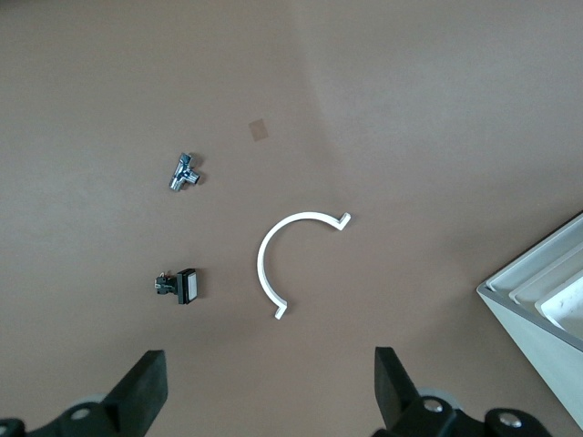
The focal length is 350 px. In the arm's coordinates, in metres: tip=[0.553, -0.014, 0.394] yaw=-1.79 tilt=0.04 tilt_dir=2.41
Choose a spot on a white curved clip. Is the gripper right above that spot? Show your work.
White curved clip: pixel (337, 223)
Going straight down, the gripper lands at: (292, 231)
Gap right in the picture ~ 0.070 m
Gap up in the picture ~ 0.013 m
Picture right, in the arm's axes = (cos(yaw), sin(yaw)) = (cos(-1.79), sin(-1.79)) = (-0.217, -0.976)
Picture up, in the arm's axes = (-sin(yaw), cos(yaw)) = (0.976, -0.217)
Move = gap right * picture right + gap up * picture up = 0.070 * (-0.217, -0.976) + 0.013 * (0.976, -0.217) = (-0.003, -0.071) m
New position = tip + move = (0.553, -0.014) + (-0.003, -0.071) = (0.550, -0.085) m
Distance to move = sqrt((-0.003)**2 + (-0.071)**2) = 0.071 m
Lined up (within 0.02 m)? 0.071 >= 0.02, so no
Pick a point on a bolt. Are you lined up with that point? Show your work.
Bolt: pixel (508, 419)
Going straight down, the gripper lands at: (292, 231)
Gap right in the picture ~ 0.070 m
Gap up in the picture ~ 0.016 m, ignoring height (the point only appears below the landing spot because of the viewpoint)
Picture right, in the arm's axes = (cos(yaw), sin(yaw)) = (cos(-1.79), sin(-1.79)) = (-0.217, -0.976)
Picture up, in the arm's axes = (-sin(yaw), cos(yaw)) = (0.976, -0.217)
Move = gap right * picture right + gap up * picture up = 0.070 * (-0.217, -0.976) + 0.016 * (0.976, -0.217) = (0.000, -0.072) m
New position = tip + move = (0.553, -0.014) + (0.000, -0.072) = (0.553, -0.086) m
Distance to move = sqrt(0.000**2 + (-0.072)**2) = 0.072 m
Lined up (within 0.02 m)? 0.072 >= 0.02, so no
